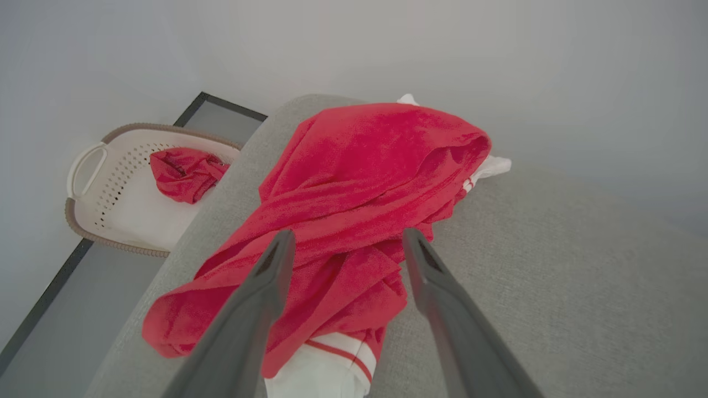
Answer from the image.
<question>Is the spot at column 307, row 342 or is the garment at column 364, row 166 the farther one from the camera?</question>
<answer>The garment at column 364, row 166 sits farther back.</answer>
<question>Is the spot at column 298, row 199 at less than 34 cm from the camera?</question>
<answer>yes</answer>
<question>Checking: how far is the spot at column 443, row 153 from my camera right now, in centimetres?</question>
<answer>Roughly 21.3 cm.</answer>
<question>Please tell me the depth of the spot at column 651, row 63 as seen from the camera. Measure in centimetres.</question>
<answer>Around 28.8 cm.</answer>
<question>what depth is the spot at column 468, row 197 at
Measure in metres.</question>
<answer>0.262 m, roughly.</answer>
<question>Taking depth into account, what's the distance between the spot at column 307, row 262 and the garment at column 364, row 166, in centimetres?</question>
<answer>Best guess: 8.3 cm.</answer>
